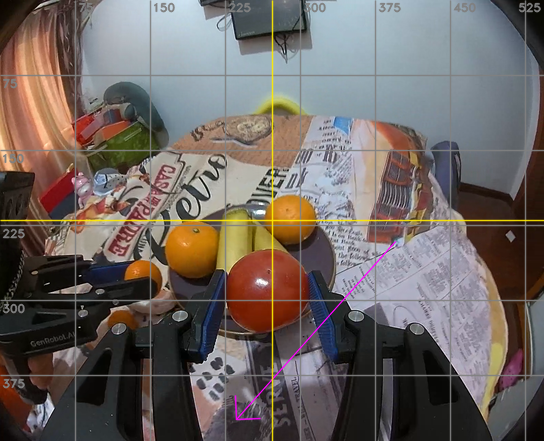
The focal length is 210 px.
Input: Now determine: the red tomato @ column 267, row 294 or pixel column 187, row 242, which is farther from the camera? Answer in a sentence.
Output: Of the red tomato @ column 267, row 294 and pixel column 187, row 242, the one with the larger depth is pixel column 187, row 242.
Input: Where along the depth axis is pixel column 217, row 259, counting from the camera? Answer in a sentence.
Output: Along the camera's viewing axis, pixel column 217, row 259 is 20.5 centimetres out.
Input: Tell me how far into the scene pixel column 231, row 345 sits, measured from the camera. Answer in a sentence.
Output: The camera is separated from pixel column 231, row 345 by 17.5 centimetres.
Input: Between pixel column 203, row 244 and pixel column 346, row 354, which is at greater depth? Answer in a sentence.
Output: Out of pixel column 203, row 244 and pixel column 346, row 354, the one further from the camera is pixel column 203, row 244.
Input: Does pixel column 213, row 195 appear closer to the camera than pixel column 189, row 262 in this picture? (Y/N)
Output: N
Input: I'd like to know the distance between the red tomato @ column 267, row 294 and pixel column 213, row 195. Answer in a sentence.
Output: As the crow flies, the red tomato @ column 267, row 294 to pixel column 213, row 195 is 30.1 centimetres.
